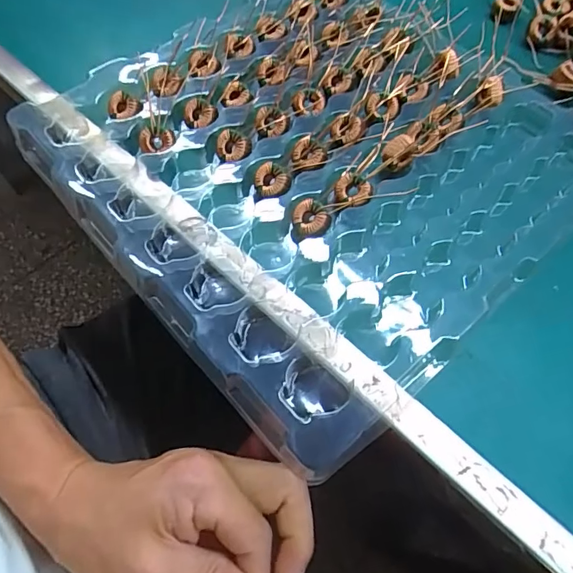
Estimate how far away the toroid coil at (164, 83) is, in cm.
32.0
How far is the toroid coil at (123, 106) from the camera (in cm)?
31.1
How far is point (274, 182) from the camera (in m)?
0.279
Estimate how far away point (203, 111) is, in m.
0.306
